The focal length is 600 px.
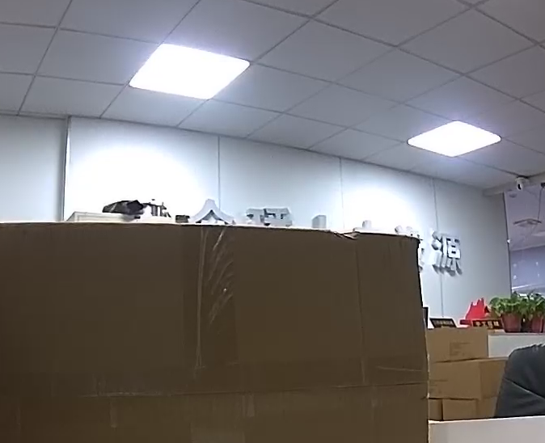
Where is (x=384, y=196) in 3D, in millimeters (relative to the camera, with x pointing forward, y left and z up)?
(5335, -992, 242)

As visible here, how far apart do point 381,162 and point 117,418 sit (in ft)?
16.589

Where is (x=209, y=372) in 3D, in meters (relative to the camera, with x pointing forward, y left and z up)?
(0.474, 0.052, -0.121)

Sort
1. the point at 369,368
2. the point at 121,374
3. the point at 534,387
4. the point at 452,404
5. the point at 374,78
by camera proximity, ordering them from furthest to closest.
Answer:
the point at 374,78
the point at 452,404
the point at 534,387
the point at 369,368
the point at 121,374

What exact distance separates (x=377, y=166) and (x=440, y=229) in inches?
34.63

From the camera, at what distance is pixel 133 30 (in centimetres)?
312.4

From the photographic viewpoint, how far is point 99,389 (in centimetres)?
44.2

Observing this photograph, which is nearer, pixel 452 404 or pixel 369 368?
pixel 369 368

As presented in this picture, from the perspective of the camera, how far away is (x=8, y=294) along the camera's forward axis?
1.432 ft

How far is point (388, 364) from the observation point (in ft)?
1.720

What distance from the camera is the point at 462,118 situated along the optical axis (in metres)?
4.362

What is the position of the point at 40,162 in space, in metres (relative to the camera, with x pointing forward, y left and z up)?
(3.953, 1.592, 0.453)

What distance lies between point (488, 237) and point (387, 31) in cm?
333.3

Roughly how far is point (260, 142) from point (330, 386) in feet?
14.509

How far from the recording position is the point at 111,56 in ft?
11.110

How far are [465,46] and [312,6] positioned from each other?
970mm

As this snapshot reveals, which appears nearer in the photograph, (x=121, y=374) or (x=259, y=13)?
(x=121, y=374)

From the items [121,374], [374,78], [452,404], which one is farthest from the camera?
[374,78]

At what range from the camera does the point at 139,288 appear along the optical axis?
473 mm

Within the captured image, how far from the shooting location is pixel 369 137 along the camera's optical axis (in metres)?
4.759

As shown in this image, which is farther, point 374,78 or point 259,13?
point 374,78

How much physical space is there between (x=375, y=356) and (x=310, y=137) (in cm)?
434.6

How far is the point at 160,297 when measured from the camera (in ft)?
1.566
